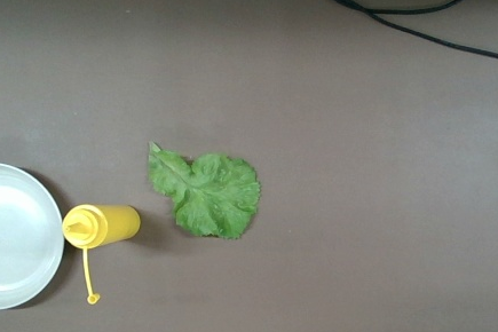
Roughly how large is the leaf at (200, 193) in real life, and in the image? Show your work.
True span ≈ 14.5 cm
Opposite edges: (152, 185), (257, 203)
Apparent span = √((257 - 152)² + (203 - 185)²) = 107 px
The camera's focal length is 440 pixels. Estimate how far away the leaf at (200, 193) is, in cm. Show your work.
Depth = focal length · true span / apparent span = 440 · 14.5 / 107 = 59.6 cm
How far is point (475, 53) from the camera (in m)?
0.60
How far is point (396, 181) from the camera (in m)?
0.61
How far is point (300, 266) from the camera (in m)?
0.61
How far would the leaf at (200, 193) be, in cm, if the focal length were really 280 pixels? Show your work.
Depth = focal length · true span / apparent span = 280 · 14.5 / 107 = 37.9 cm
